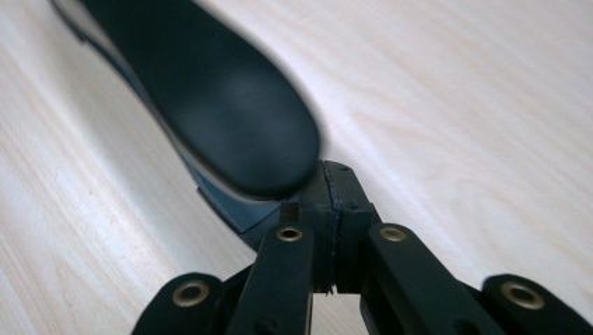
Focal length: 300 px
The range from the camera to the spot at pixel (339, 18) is 8.3 in.
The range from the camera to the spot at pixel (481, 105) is 7.6 in.
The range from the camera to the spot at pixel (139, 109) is 7.2 in.
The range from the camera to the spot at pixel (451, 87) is 7.7 in.
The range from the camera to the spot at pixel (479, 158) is 7.1 in.
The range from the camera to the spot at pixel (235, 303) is 2.6 in.
